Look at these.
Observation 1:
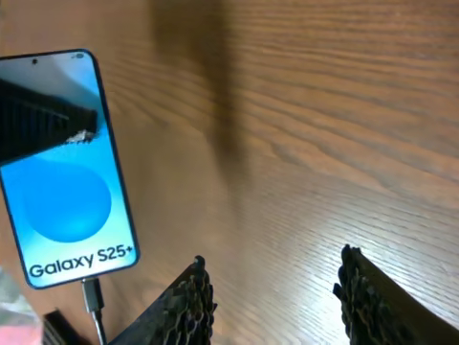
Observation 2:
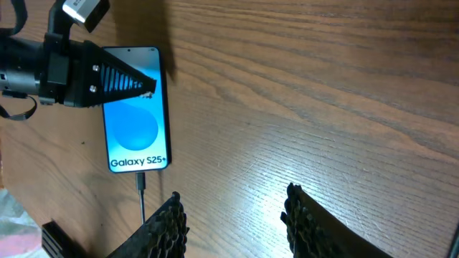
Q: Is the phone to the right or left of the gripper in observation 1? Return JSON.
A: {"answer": "left"}
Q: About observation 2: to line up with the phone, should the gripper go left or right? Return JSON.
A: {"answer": "left"}
